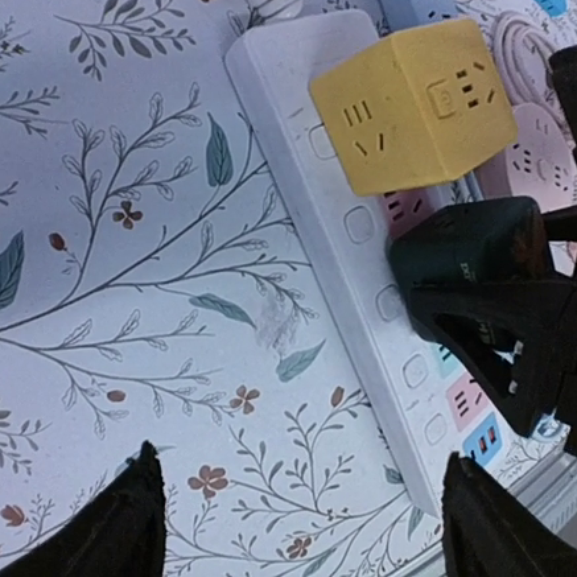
[request] Along the approach direction, how far must the gripper still advance to reach the white power strip located at column 421, row 392?
[reply] The white power strip located at column 421, row 392 is 11.1 cm ahead.
[request] I need the approach-axis distance from the fingertips to the yellow cube adapter.
[reply] Something like 9.9 cm.
[request] Quick one: lateral offset from the jaws to the white power strip located at column 421, row 392?
[reply] My estimate is 6.3 cm right.
[request] Is the yellow cube adapter further left than the gripper is? Return a boolean.
[reply] false
[request] In the end effector's frame, where vertically is the yellow cube adapter compared with the gripper's line of pointing?
[reply] About 6.8 cm up.
